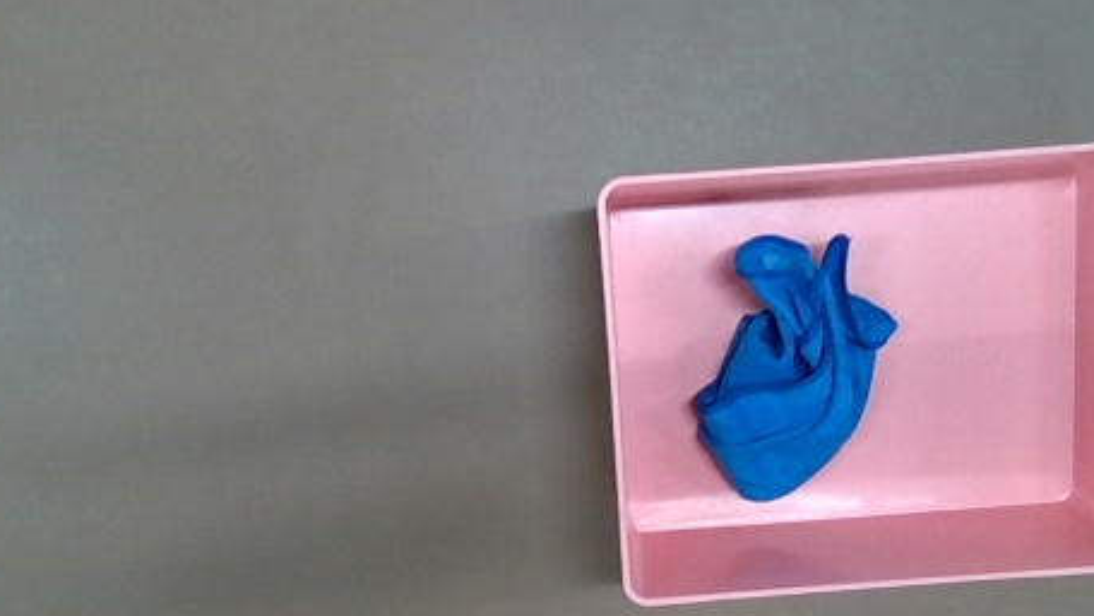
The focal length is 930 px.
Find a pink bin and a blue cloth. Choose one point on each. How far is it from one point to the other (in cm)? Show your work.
Pink bin: at (1015, 451), depth ≈ 61.5 cm
Blue cloth: at (787, 398), depth ≈ 57.7 cm
Offset in the image plane ≈ 16.6 cm
Depth offset = 61.5 - 57.7 = 3.8 cm
Straight-line distance = sqrt(offset in the image plane^2 + depth offset^2) = sqrt(16.6^2 + 3.8^2) = 17.0 cm
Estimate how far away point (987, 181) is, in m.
0.583
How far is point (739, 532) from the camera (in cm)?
61.8
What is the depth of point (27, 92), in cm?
58.8
